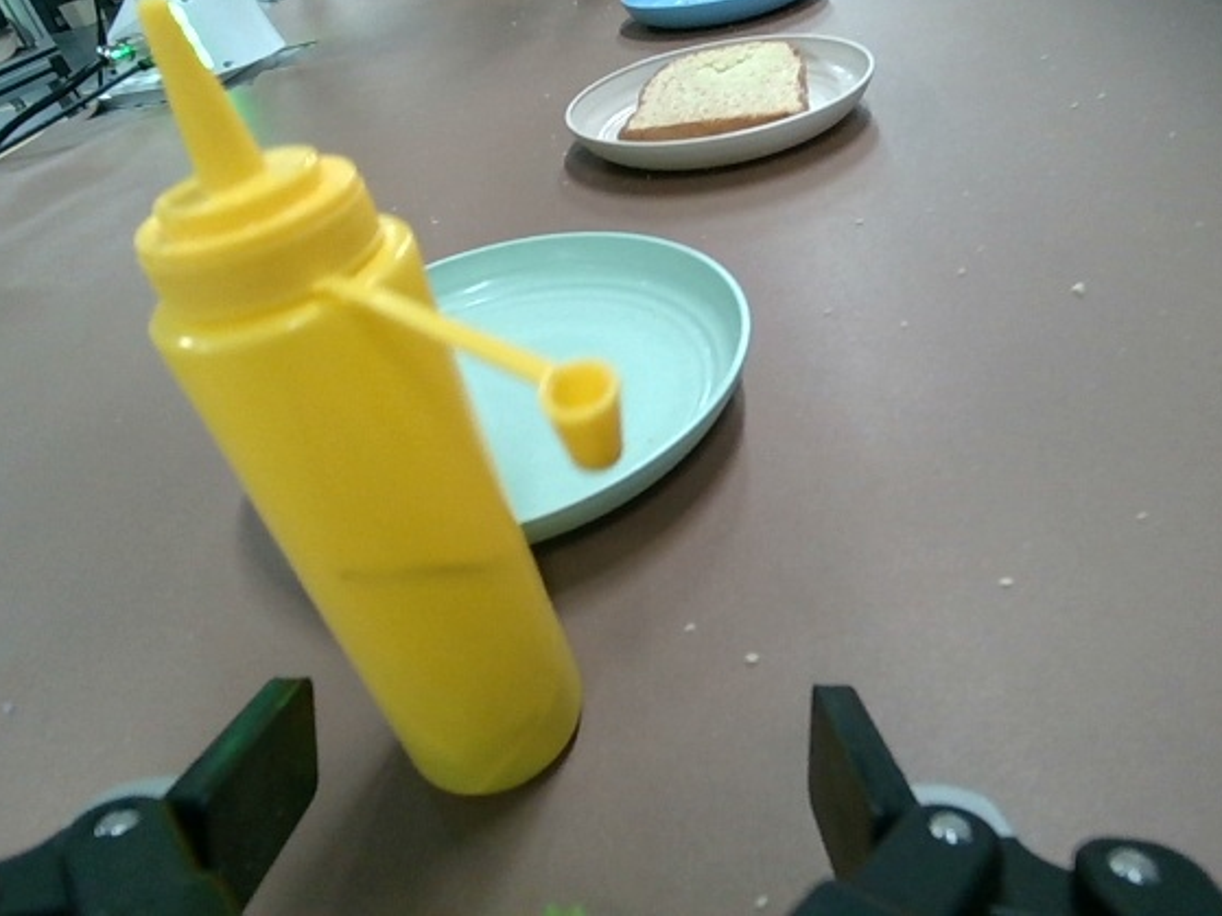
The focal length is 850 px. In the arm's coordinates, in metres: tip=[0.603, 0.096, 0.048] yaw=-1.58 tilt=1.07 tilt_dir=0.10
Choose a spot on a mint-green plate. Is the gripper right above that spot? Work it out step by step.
Mint-green plate: pixel (637, 302)
Spot straight below the gripper: (570, 703)
Gap right in the picture ~ 0.010 m
Gap up in the picture ~ 0.226 m
Picture right, in the arm's axes = (cos(yaw), sin(yaw)) = (cos(-1.58), sin(-1.58)) = (-0.009, -1.000)
Picture up, in the arm's axes = (-sin(yaw), cos(yaw)) = (1.000, -0.009)
Move = gap right * picture right + gap up * picture up = 0.010 * (-0.009, -1.000) + 0.226 * (1.000, -0.009) = (0.226, -0.012) m
Goal = tip + move = (0.603, 0.096) + (0.226, -0.012) = (0.829, 0.084) m
Length of the move = sqrt(0.226**2 + (-0.012)**2) = 0.226 m
Lined up (within 0.02 m)? 0.226 >= 0.02, so no
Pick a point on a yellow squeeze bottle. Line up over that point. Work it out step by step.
Yellow squeeze bottle: pixel (298, 326)
Spot straight below the gripper: (570, 703)
Gap right in the picture ~ -0.023 m
Gap up in the picture ~ 0.014 m
Picture right, in the arm's axes = (cos(yaw), sin(yaw)) = (cos(-1.58), sin(-1.58)) = (-0.009, -1.000)
Picture up, in the arm's axes = (-sin(yaw), cos(yaw)) = (1.000, -0.009)
Move = gap right * picture right + gap up * picture up = -0.023 * (-0.009, -1.000) + 0.014 * (1.000, -0.009) = (0.014, 0.023) m
Goal = tip + move = (0.603, 0.096) + (0.014, 0.023) = (0.617, 0.119) m
Length of the move = sqrt(0.014**2 + 0.023**2) = 0.027 m
Lined up to begin with (within 0.02 m)? 0.027 >= 0.02, so no
